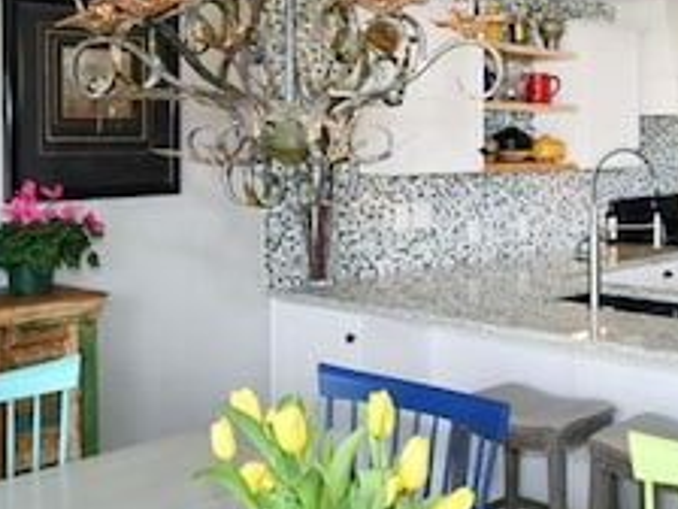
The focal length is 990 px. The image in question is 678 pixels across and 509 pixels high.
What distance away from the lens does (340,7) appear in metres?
1.40

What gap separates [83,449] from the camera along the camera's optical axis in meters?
3.12

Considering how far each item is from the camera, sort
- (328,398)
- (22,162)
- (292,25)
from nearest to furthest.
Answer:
(292,25), (328,398), (22,162)

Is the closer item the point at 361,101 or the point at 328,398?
the point at 361,101

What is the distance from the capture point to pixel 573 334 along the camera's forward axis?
2818mm

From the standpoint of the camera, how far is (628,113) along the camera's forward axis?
5.07 metres

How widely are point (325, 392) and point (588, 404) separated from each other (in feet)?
2.97

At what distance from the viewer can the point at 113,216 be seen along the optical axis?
353 centimetres

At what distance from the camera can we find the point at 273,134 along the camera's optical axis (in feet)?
4.81

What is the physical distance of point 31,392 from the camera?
7.61 ft

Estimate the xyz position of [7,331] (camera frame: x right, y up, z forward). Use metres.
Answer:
(-0.90, -0.20, 2.99)

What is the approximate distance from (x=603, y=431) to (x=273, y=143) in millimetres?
1551

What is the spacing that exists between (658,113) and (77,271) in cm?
334

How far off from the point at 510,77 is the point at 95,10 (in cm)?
346

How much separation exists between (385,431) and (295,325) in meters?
2.59

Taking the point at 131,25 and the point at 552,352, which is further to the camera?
the point at 552,352

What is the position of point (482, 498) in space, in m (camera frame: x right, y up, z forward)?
(0.31, -0.50, 2.09)

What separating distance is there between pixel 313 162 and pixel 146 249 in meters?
2.12

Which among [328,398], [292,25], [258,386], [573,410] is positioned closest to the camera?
[292,25]

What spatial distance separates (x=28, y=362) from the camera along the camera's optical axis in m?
3.03

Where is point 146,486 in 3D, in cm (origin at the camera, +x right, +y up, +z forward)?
(-36, -45, 208)

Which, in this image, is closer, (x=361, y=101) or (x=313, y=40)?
(x=361, y=101)

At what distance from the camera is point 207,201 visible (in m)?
3.74
